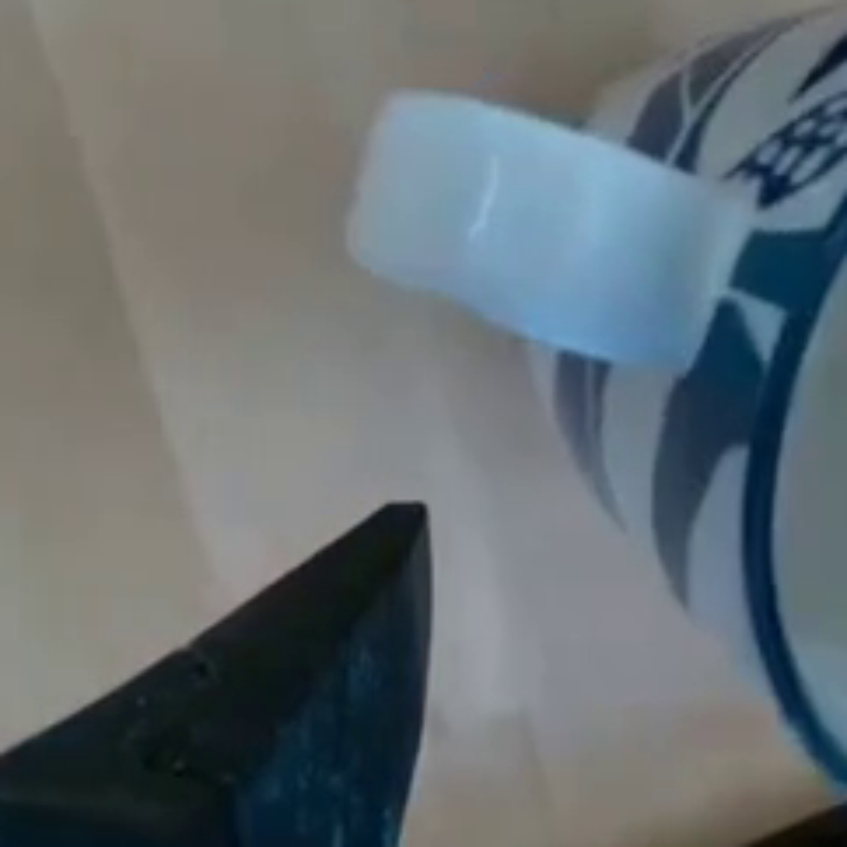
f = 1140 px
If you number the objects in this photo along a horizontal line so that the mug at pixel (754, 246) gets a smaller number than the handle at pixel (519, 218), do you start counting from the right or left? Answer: right
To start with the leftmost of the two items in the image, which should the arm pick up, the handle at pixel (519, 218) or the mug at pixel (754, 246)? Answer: the handle
